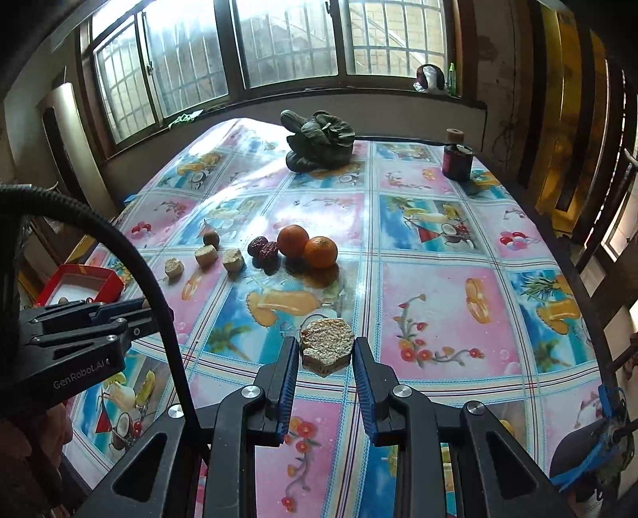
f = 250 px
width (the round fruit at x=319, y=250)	3.2 cm
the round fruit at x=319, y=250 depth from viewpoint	23.6 cm
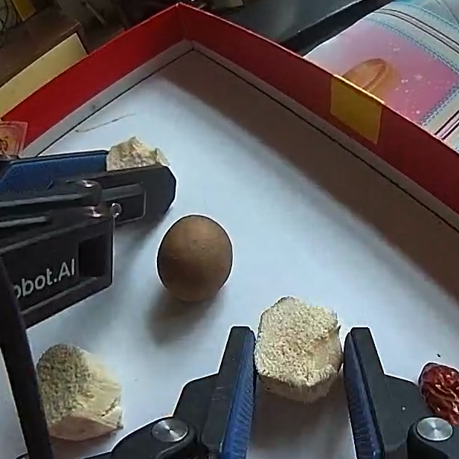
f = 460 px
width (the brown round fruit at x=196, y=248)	2.5 cm
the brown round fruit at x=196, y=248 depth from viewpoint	13.4 cm
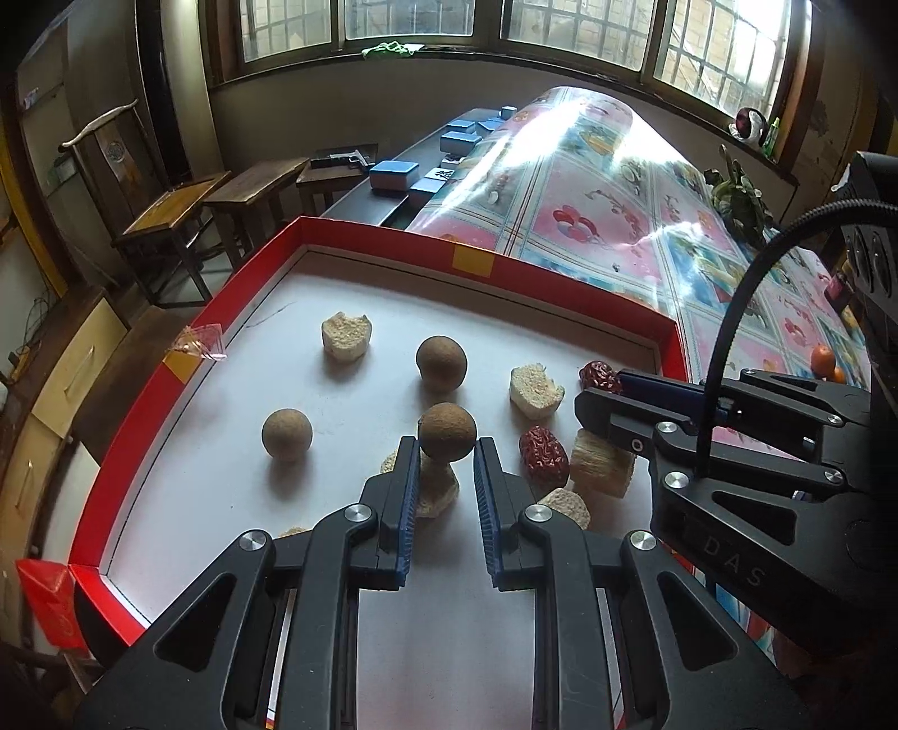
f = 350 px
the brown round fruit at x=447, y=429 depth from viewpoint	11.8 cm
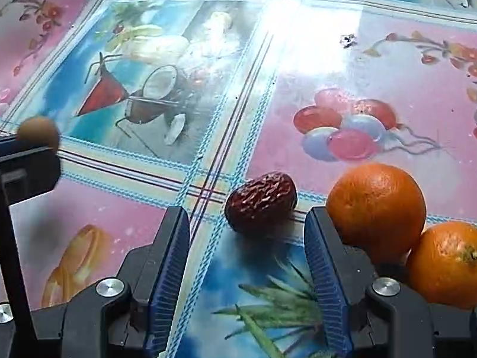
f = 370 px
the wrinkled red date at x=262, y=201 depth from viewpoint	12.8 cm
